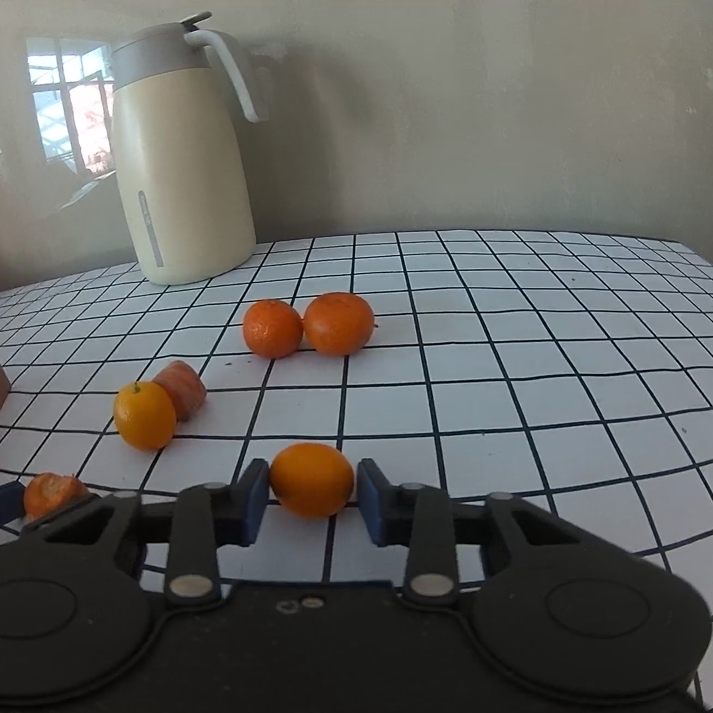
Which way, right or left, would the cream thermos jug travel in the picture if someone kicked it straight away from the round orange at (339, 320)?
left

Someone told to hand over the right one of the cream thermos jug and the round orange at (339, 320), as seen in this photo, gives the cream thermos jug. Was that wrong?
yes

